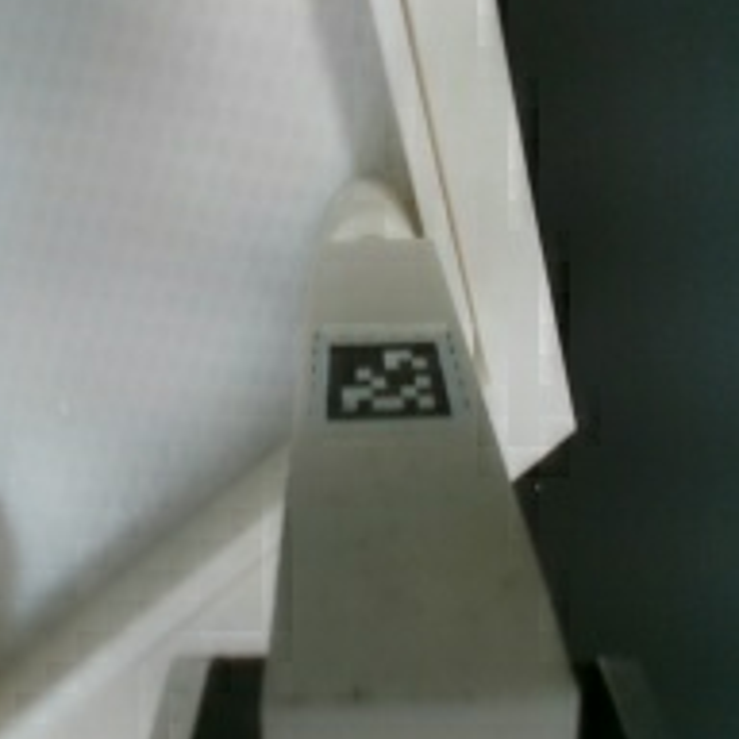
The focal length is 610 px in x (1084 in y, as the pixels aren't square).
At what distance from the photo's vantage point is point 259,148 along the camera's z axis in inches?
7.34

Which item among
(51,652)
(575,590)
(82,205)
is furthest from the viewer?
(575,590)

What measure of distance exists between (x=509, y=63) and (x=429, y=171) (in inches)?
1.63

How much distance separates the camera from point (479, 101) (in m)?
0.163

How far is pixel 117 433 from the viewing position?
0.202 meters

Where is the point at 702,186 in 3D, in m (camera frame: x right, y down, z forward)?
(0.109, -0.034, 0.201)

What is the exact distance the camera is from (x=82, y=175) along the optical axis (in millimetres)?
185

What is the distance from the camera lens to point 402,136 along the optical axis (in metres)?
0.165

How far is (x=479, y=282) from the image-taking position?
173 millimetres

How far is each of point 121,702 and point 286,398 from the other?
0.247 feet

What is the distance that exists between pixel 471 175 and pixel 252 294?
74 mm

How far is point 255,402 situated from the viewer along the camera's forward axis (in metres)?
0.203

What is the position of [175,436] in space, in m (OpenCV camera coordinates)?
(-0.065, 0.013, 0.203)

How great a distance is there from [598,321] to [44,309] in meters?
0.182

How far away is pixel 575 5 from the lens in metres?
0.186

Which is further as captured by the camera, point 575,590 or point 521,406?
point 575,590

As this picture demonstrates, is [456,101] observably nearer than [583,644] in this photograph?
Yes

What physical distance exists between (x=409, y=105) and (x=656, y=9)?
8.4 cm

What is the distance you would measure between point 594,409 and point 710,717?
9.6cm

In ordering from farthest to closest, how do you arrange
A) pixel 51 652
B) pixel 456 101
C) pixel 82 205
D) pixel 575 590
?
pixel 575 590 → pixel 51 652 → pixel 82 205 → pixel 456 101

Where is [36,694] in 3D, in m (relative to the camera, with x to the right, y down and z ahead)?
(-0.107, 0.059, 0.195)

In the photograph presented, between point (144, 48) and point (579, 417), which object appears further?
point (579, 417)

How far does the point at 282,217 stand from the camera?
0.191m
